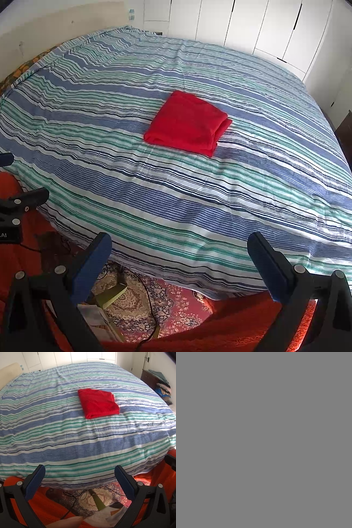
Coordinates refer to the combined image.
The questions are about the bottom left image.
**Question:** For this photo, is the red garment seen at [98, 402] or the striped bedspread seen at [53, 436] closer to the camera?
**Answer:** the striped bedspread

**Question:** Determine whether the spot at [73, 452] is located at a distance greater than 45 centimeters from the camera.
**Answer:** no

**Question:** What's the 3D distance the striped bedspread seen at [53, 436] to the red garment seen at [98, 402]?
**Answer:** 27.6 centimeters

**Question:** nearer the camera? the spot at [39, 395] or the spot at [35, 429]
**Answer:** the spot at [35, 429]

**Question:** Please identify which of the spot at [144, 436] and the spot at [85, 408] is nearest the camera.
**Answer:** the spot at [144, 436]

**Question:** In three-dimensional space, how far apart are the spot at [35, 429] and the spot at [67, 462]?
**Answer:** 23.9 centimeters

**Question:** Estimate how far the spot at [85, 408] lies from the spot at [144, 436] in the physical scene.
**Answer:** 31.4 centimeters

